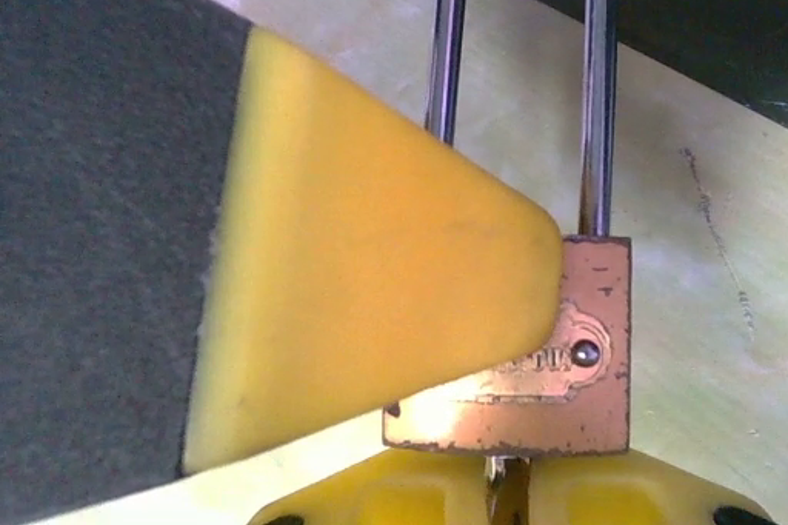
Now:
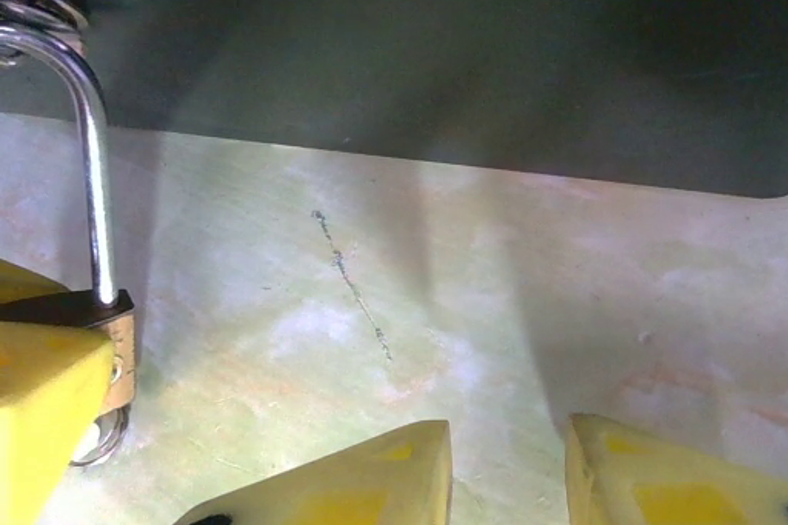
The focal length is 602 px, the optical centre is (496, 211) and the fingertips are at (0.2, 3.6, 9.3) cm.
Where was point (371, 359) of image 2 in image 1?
[728, 321]
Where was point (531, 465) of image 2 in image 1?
out of view
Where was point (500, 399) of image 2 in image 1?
out of view
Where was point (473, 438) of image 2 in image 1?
out of view
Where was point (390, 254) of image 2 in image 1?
[772, 218]
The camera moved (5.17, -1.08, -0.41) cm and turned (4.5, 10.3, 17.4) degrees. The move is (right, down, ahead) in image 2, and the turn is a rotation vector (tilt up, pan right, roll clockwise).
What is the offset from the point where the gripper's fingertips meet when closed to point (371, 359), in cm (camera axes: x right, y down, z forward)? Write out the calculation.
In image 1: (728, 321)
Lens distortion: small
Without the rotation = (728, 321) rotated by (-4.5, -10.3, -17.4) degrees = (642, 307)
Parallax in x = 642 - 371 = 271 px
Pixels from centre = 642 - 496 = 146 px
Depth = (focal length * move right - pixels from centre * move ahead) / parallax = (602 * 5.17 - 146 * (-0.41)) / 271 = (3112.34 - (-59.86)) / 271 = 3172.2 / 271 = 11.7 cm
Right of the camera = (x - centre x) * depth / focal length = (371 - 496) * 11.7 / 602 = -2.4 cm
Down from the camera = (y - centre y) * depth / focal length = (359 - 211) * 11.7 / 602 = 2.9 cm
Offset = (right, down, depth) - fingertips = (-2.4, 2.9, 11.7) - (0.2, 3.6, 9.3) = (-2.6, -0.7, 2.4) cm
Between the fingers? no
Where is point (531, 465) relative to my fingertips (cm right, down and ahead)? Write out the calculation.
In image 1: out of view, so can't triangulate
Depth by eye: about 10.0 cm
Right of the camera = (x - centre x) * depth / focal length = (531 - 496) * 10.0 / 602 = 0.6 cm
Down from the camera = (y - centre y) * depth / focal length = (465 - 211) * 10.0 / 602 = 4.2 cm
Offset = (right, down, depth) - fingertips = (0.6, 4.2, 10.0) - (0.2, 3.6, 9.3) = (0.4, 0.6, 0.7) cm
Between the fingers? yes
